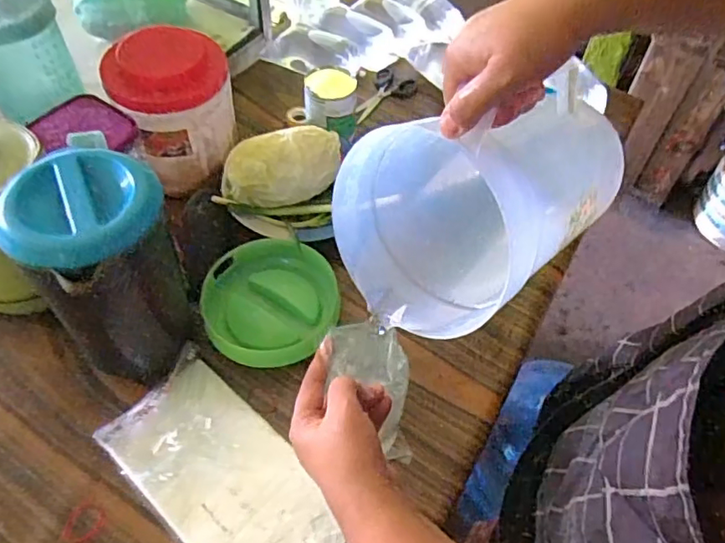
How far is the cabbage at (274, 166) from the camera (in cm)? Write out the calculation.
Edges: (221, 177), (341, 160)
Actual size ≈ 15.7 cm
Apparent size = √((341 − 221)² + (177 − 160)²) = 121 px
Focal length ≈ 570 px
Depth = focal length × actual size / apparent size = 570 × 15.7 / 121 = 74.0 cm
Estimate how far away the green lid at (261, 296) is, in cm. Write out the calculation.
Edges: (199, 303), (340, 303)
Actual size ≈ 16.5 cm
Apparent size = 340 − 199 = 141 px
Depth = focal length × actual size / apparent size = 570 × 16.5 / 141 = 66.7 cm
